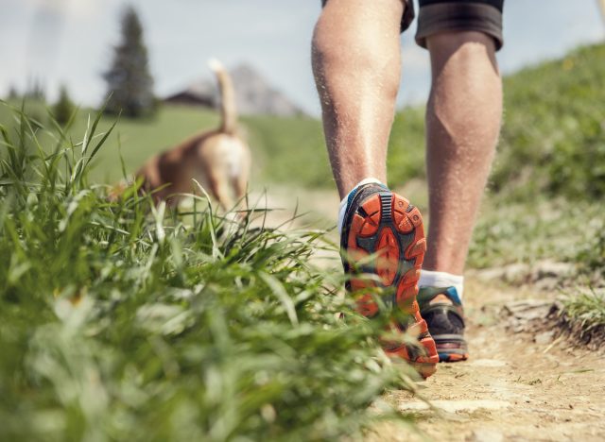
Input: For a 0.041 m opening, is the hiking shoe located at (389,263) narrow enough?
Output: no
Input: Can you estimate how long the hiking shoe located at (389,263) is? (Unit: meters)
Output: 0.25
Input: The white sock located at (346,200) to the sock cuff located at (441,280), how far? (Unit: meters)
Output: 0.30
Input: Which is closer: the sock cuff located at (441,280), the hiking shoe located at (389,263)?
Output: hiking shoe
